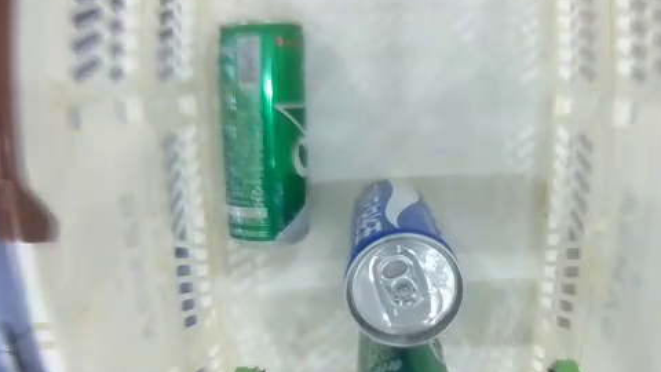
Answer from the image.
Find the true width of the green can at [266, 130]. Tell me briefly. Somewhere near 48mm.
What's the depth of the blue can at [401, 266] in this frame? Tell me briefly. Looks like 206mm.
